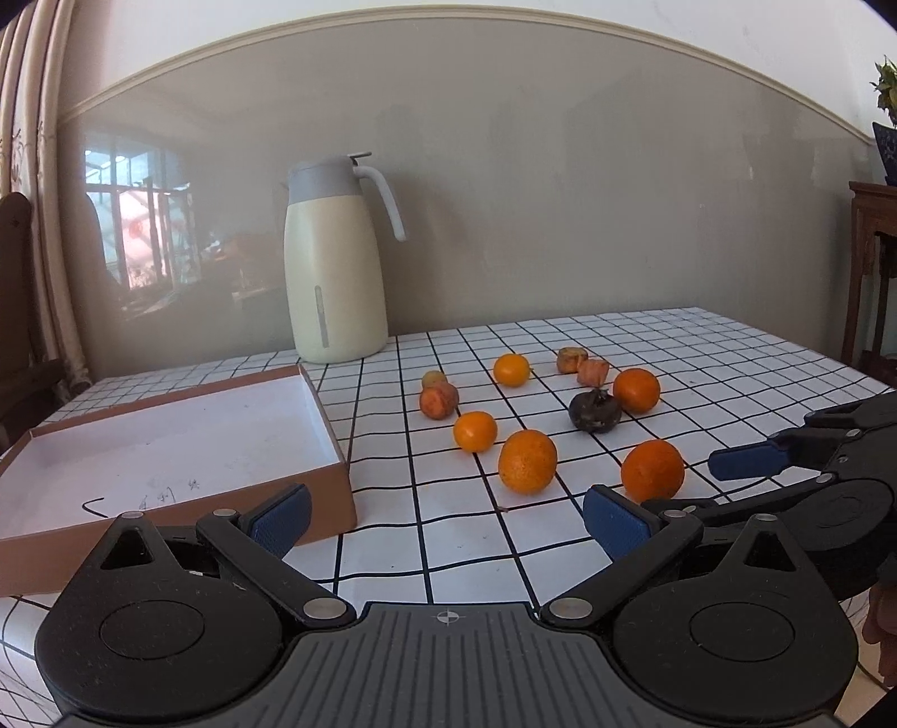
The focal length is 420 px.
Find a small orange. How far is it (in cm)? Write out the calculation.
Pixel: (475, 432)
Edges: (453, 432), (497, 432)
Span in pixels = 497 - 453 = 44 px
Actual span ≈ 3.2 cm
Distance from the camera = focal length * actual span / span in pixels = 420 * 3.2 / 44 = 30.5 cm
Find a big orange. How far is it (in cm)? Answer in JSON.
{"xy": [527, 461], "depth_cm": 23.9}
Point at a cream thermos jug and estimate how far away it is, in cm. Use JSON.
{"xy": [334, 264], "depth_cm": 49.1}
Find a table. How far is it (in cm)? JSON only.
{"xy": [701, 359], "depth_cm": 44.5}
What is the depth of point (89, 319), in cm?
57.3
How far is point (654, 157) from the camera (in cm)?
61.8
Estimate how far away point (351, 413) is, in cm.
38.7
